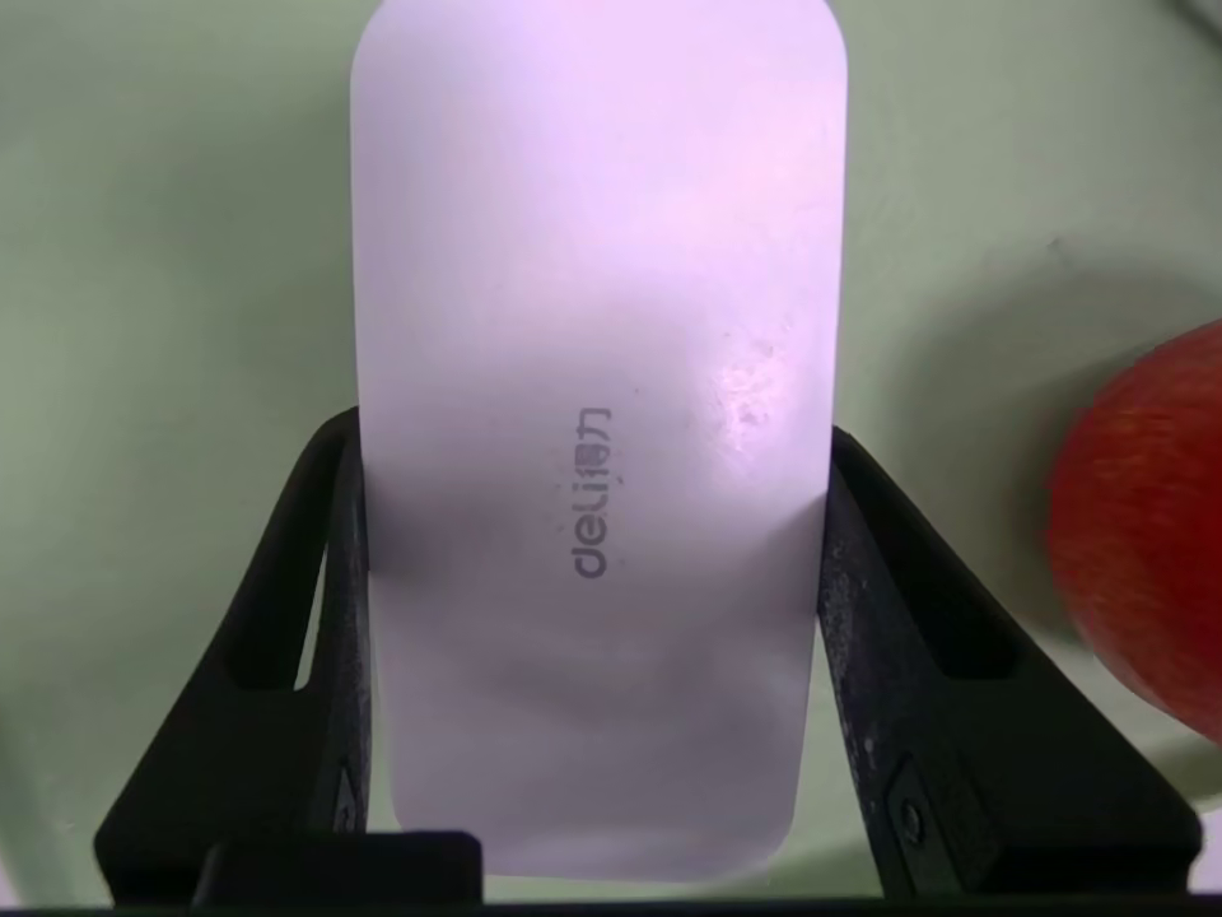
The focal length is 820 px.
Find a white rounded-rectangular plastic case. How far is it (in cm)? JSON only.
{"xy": [600, 138], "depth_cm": 10.8}
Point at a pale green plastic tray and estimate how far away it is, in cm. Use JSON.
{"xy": [28, 180], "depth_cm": 19.0}
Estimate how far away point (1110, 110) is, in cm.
16.1
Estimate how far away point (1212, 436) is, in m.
0.120
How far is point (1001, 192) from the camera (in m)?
0.165
